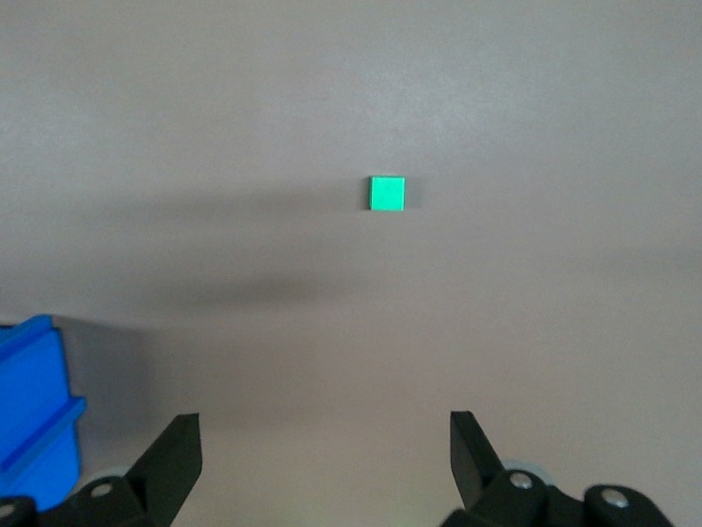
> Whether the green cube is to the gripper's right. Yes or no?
yes
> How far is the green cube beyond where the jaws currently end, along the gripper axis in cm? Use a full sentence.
In the pointing direction, the distance still to close between the jaws and the green cube is 31.2 cm.
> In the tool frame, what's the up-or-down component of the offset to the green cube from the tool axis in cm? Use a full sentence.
Aligning the fingers with the green cube, as seen in the wrist camera, takes a vertical move of 10.9 cm up.
